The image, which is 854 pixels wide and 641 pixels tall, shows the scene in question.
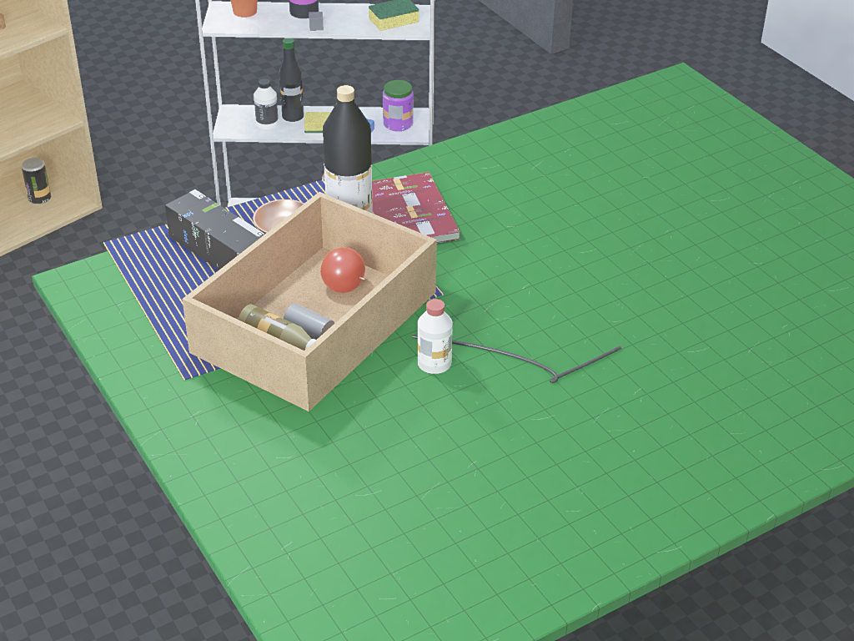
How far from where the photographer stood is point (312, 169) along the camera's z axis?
425.5 cm

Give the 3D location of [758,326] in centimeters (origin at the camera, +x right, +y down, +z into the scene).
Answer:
(59.1, 1.1, 252.3)

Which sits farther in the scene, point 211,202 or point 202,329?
point 211,202

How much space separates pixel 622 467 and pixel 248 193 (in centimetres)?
216.5

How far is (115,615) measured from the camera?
117.08 inches

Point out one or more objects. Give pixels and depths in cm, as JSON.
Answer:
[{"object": "box", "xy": [208, 229], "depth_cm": 260.1}, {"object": "bottle", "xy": [275, 326], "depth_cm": 243.0}]

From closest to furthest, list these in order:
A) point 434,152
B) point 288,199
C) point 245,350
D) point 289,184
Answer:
point 245,350 → point 288,199 → point 434,152 → point 289,184

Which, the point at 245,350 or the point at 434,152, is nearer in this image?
the point at 245,350

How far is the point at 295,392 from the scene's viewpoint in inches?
91.89

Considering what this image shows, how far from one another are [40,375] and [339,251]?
4.328ft

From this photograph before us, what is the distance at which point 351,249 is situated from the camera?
100.72 inches

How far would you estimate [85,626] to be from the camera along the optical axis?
9.684 feet

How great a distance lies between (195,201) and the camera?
266.7cm

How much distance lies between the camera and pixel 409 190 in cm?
280.1

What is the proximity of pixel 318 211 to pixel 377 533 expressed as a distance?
0.718 meters

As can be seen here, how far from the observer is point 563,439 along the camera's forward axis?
2.301 meters

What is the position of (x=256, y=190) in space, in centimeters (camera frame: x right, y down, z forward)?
(-50.2, -38.2, 416.6)

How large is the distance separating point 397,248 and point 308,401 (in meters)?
0.379
